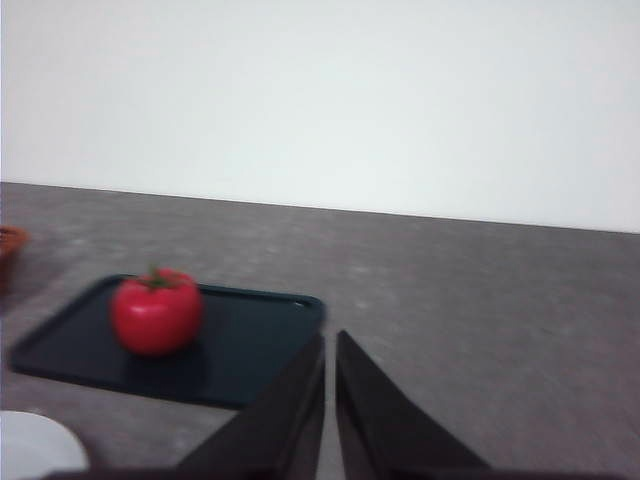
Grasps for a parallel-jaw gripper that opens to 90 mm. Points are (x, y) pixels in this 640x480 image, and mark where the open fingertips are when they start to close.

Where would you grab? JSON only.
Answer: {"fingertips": [[103, 326], [209, 303]]}

